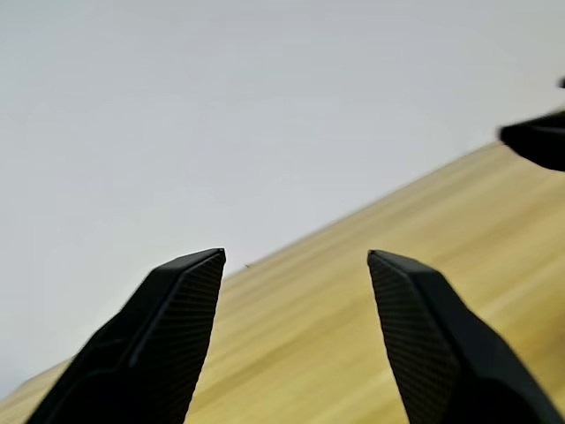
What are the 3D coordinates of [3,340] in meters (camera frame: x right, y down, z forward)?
(-0.723, 0.281, 0.665)

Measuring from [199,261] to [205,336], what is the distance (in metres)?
0.02

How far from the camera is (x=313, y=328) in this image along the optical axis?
348 millimetres

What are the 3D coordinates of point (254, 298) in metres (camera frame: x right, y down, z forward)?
(-0.063, 0.132, 0.522)

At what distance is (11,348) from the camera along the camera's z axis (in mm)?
671

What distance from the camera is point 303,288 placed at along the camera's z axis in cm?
47.6

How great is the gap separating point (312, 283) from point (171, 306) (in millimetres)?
429

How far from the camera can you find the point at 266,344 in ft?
1.17

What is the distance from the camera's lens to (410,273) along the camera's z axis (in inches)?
2.75

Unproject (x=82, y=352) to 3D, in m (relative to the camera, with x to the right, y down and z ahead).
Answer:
(-0.040, 0.024, 0.053)

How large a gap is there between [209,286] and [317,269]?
44.2 cm

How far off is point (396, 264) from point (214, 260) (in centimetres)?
5.7

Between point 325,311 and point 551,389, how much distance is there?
239 mm

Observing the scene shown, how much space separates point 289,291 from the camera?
488mm

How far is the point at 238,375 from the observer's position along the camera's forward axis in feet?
1.06

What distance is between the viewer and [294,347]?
12.88 inches

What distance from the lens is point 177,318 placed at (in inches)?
2.57

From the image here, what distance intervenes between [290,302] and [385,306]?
1.229ft
